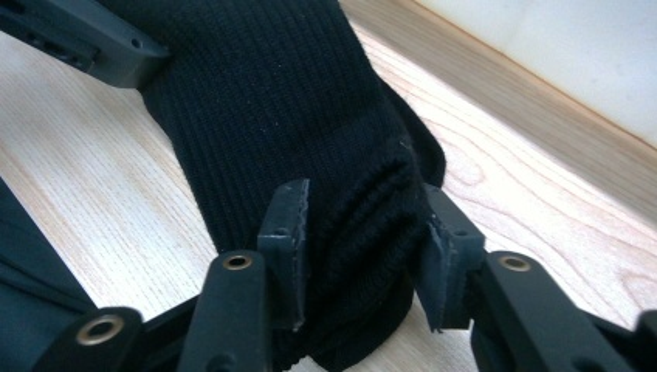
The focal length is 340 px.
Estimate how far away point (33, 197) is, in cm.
14.2
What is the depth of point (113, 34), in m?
0.096
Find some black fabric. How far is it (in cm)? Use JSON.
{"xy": [48, 306], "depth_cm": 19.4}
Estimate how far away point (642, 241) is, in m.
0.112
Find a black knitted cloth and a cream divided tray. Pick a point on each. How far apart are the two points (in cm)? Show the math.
Black knitted cloth: at (276, 112), depth ≈ 9.5 cm
Cream divided tray: at (583, 42), depth ≈ 10.5 cm
Gap across the image ≈ 9.8 cm
Depth gap = 10.5 − 9.5 = 1.0 cm
Total distance = √(gap across the image² + depth gap²) = √(9.8² + 1.0²) = 9.9 cm
